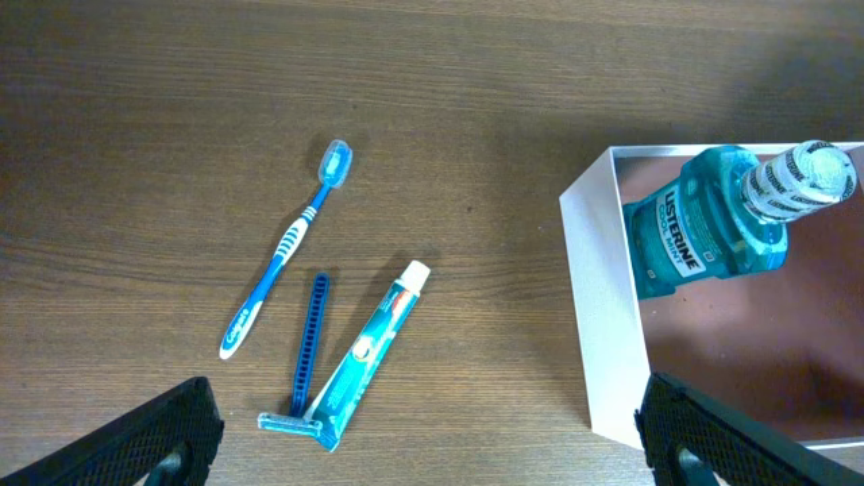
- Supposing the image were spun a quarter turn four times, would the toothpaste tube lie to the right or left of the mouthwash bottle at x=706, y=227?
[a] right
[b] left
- b
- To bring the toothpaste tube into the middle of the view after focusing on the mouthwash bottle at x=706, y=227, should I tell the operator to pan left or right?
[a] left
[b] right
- a
